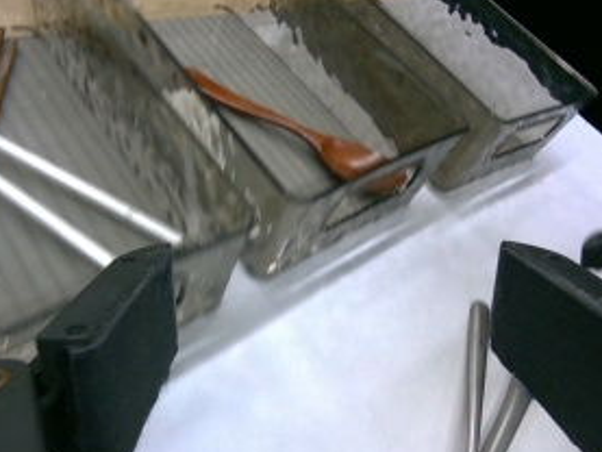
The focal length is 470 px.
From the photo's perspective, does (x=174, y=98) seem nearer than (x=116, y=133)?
Yes

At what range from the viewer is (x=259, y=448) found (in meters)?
0.221

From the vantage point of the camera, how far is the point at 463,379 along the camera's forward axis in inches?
11.00

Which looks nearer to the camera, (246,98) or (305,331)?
(305,331)

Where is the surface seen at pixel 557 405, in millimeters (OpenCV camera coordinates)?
(44, 31, 80)

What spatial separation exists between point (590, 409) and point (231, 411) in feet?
0.603

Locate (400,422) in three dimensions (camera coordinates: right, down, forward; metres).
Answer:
(0.054, 0.106, 0.251)

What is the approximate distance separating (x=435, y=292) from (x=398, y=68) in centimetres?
15.5

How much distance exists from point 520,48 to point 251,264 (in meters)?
0.334

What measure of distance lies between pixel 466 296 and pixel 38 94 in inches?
12.31

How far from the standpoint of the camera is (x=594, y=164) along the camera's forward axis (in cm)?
48.0

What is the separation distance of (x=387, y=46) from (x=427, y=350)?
0.221 meters

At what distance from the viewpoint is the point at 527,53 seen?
0.430m

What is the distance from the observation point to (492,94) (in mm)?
469

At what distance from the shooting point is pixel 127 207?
264 mm

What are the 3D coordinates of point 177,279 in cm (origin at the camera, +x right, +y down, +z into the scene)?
(-5.1, 2.2, 19.4)

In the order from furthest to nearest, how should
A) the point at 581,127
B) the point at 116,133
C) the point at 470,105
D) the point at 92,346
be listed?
1. the point at 581,127
2. the point at 470,105
3. the point at 116,133
4. the point at 92,346

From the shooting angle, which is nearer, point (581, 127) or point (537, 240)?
point (537, 240)

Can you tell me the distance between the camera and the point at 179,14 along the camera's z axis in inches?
15.99

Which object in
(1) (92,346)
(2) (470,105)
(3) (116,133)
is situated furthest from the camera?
(2) (470,105)

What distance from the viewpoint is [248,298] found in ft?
0.876

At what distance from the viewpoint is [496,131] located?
1.064 ft

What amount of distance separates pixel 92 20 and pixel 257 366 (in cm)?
20.8
